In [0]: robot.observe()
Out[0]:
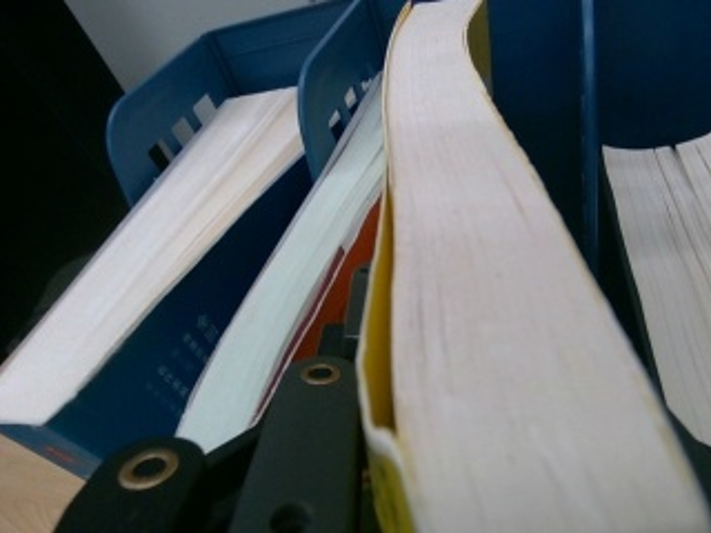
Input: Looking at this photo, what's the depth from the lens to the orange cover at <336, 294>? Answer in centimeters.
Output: 12.2 cm
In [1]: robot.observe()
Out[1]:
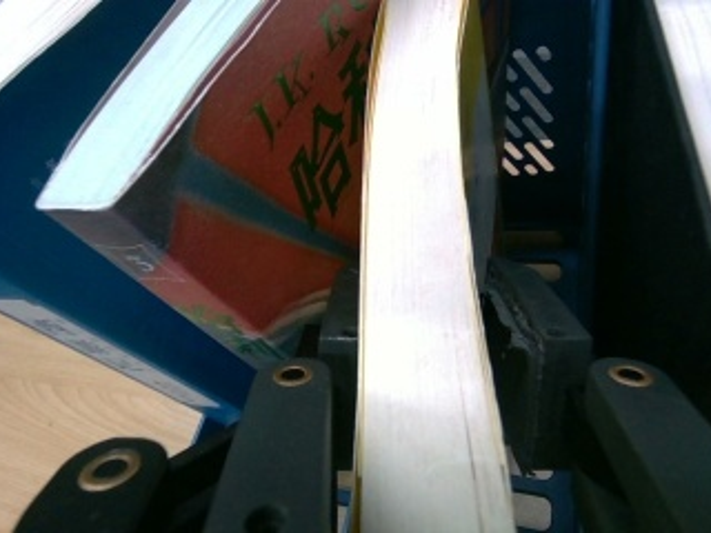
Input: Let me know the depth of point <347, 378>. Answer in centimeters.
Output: 7.4 cm
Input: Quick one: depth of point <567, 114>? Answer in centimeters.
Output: 24.0 cm
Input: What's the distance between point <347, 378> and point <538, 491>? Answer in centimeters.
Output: 21.3 cm
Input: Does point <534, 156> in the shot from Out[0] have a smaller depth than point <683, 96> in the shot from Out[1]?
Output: no
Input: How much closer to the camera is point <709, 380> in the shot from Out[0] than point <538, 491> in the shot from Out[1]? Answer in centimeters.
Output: 13.4 cm
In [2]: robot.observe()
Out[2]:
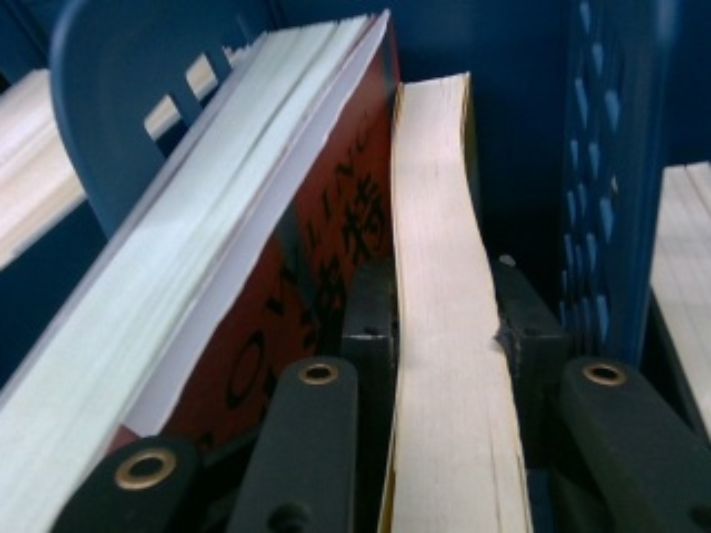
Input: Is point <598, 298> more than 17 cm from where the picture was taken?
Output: no
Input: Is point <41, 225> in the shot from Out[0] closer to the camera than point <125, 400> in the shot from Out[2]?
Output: no
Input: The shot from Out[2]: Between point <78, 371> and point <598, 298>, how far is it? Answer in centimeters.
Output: 9.0 cm
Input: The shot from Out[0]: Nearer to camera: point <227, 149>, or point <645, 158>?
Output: point <645, 158>
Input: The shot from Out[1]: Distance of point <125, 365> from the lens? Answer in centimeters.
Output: 15.7 cm
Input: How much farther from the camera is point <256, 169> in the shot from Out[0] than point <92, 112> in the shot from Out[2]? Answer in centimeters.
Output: 9.8 cm
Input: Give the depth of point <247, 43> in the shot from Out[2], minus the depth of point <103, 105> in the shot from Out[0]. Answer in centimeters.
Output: -129.2 cm
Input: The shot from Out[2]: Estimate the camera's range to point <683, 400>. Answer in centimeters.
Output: 7.1 cm
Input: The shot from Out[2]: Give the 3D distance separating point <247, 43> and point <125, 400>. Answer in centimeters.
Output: 9.7 cm
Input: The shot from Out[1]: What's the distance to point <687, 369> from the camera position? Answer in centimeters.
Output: 7.2 cm
